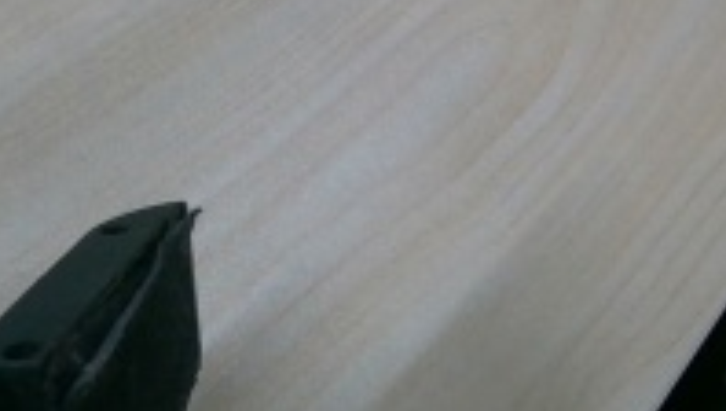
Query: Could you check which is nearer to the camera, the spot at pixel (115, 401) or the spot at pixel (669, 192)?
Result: The spot at pixel (115, 401).
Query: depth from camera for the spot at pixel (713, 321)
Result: 13.2 centimetres.
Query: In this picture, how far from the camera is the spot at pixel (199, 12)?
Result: 14.6 centimetres.
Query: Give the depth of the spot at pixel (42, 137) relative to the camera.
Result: 13.1 centimetres.
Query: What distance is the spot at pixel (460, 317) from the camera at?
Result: 12.7 centimetres.
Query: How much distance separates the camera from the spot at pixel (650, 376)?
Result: 12.6 centimetres.
